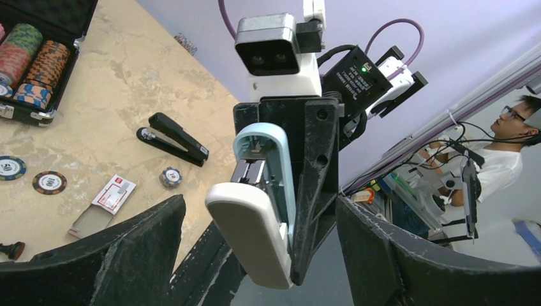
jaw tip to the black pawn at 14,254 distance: 14.3 inches
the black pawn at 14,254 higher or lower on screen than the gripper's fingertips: lower
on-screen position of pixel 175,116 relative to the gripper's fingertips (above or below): above
